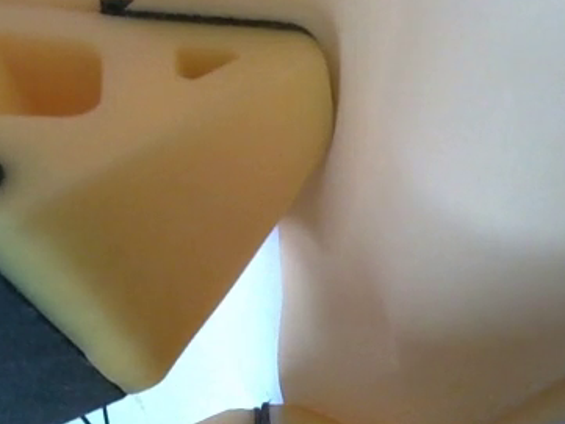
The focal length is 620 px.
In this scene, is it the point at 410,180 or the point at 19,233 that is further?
the point at 410,180

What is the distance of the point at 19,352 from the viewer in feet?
0.178

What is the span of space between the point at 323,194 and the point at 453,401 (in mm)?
28

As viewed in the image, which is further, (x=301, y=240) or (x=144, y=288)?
(x=301, y=240)

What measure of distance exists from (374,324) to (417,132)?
2.5 cm

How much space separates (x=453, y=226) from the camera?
62 millimetres

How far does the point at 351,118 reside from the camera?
6.8cm

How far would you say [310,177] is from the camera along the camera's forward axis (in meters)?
0.078

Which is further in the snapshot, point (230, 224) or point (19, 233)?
point (230, 224)

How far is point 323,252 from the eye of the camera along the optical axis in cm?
7.9

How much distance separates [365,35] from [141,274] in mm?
32

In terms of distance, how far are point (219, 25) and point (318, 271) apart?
0.115ft

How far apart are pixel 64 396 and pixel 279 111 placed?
0.037 metres

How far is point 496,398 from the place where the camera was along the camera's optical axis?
6.4 centimetres

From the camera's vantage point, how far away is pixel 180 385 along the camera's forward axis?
0.424 ft

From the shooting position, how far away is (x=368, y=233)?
0.235ft

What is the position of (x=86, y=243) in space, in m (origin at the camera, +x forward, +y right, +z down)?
(0.047, -0.015, 0.002)

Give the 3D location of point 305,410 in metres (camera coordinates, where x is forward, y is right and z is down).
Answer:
(0.088, 0.003, 0.028)

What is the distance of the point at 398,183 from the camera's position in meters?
0.066

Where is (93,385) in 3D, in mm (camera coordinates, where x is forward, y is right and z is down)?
(63, -20, 18)
